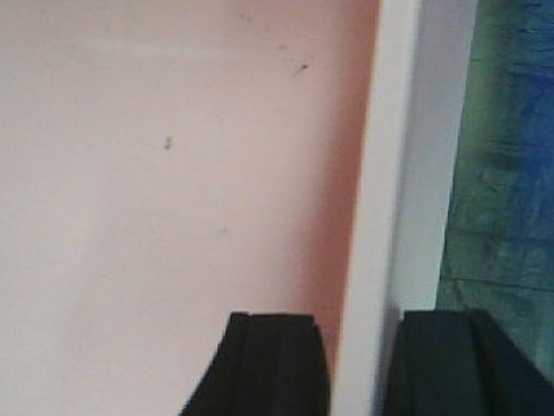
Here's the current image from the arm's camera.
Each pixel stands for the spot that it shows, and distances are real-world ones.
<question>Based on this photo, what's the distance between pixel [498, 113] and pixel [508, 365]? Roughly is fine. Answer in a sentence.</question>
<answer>The distance separating pixel [498, 113] and pixel [508, 365] is roughly 34 cm.</answer>
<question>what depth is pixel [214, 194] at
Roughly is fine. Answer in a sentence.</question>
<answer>In this image, the depth of pixel [214, 194] is roughly 21 cm.</answer>
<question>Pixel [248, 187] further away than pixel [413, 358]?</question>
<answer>yes</answer>
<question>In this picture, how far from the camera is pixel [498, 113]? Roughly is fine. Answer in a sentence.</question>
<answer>Pixel [498, 113] is at a depth of 42 cm.</answer>
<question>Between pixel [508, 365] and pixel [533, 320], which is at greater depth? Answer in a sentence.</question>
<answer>For pixel [508, 365] versus pixel [533, 320], the deeper object is pixel [533, 320].</answer>
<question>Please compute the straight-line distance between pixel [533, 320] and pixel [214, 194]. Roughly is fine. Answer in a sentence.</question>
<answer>The Euclidean distance from pixel [533, 320] to pixel [214, 194] measures 19 cm.</answer>
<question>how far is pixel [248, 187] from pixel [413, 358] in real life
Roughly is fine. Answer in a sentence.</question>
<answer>Measured in 3D, the distance from pixel [413, 358] to pixel [248, 187] is 11 cm.</answer>
